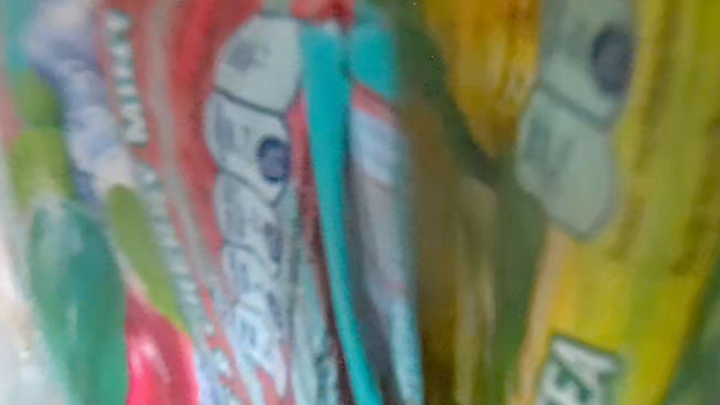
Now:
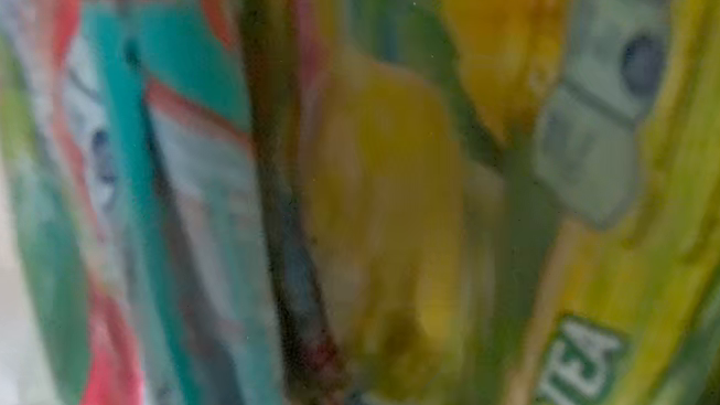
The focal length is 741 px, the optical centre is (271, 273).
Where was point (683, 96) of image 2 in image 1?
moved
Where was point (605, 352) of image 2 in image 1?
moved
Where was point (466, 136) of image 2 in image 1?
moved
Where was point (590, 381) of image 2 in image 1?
moved
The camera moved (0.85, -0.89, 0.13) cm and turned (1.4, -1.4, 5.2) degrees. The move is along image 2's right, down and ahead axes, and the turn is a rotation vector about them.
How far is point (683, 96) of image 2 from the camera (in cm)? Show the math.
In image 1: it moved, so can't triangulate
Depth by eye ≈ 6.0 cm
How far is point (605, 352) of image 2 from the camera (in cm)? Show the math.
In image 1: it moved, so can't triangulate
Depth by eye ≈ 7.5 cm
